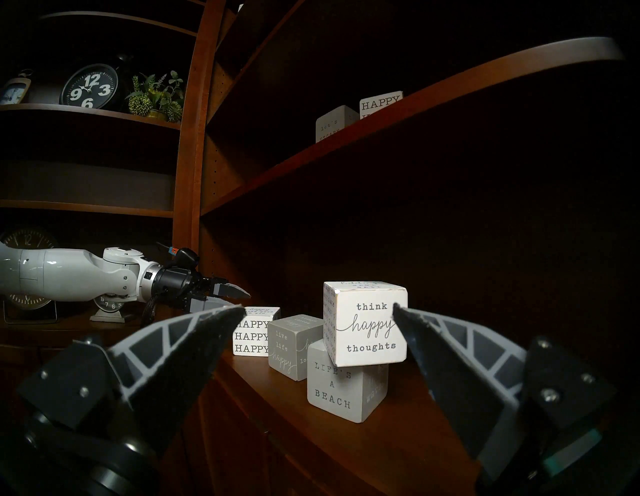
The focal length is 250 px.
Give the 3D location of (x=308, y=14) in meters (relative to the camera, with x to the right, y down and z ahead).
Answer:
(-0.011, -0.340, 0.309)

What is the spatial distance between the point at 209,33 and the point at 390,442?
1058 mm

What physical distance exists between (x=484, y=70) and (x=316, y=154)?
0.165 metres

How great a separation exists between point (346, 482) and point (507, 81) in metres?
0.321

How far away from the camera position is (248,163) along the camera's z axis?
743 mm

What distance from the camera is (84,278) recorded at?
343 mm

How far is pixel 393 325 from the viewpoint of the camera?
238 mm

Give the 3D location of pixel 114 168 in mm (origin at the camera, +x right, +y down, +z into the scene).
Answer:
(-729, -273, 772)

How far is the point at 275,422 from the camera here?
0.264m

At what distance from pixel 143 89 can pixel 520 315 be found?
42.84 inches

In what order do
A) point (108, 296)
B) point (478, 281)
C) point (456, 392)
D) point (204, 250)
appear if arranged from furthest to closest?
1. point (204, 250)
2. point (108, 296)
3. point (478, 281)
4. point (456, 392)

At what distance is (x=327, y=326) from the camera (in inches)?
10.96

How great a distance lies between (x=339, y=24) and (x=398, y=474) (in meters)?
0.554

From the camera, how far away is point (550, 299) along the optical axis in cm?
27.7

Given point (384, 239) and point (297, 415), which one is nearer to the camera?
point (297, 415)

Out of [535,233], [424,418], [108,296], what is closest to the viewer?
[424,418]

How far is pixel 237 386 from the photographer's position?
1.172ft

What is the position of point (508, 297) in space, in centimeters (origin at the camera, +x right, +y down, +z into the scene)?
(28.4, 8.0, 32.5)

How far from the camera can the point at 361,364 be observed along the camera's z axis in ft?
0.762

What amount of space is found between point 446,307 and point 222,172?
656 mm

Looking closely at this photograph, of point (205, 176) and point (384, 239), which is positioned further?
point (205, 176)

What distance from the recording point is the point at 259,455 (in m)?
0.289

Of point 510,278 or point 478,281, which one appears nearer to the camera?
point 510,278
